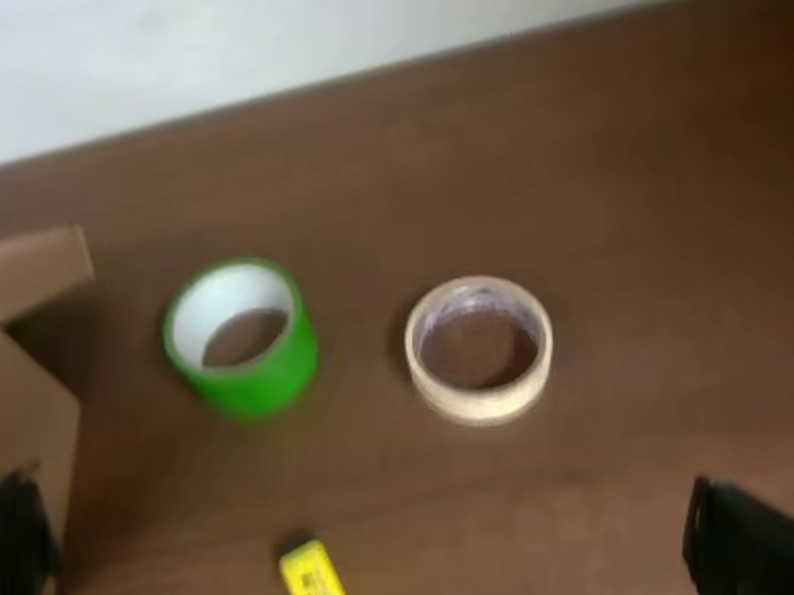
Suppose the green tape roll gets bumped rightward in the photo. Does that move it toward the centre? Answer in JSON.
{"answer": "yes"}
Would the horizontal pixel coordinate of the centre be larger than that of the green tape roll? Answer in JSON.
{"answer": "yes"}
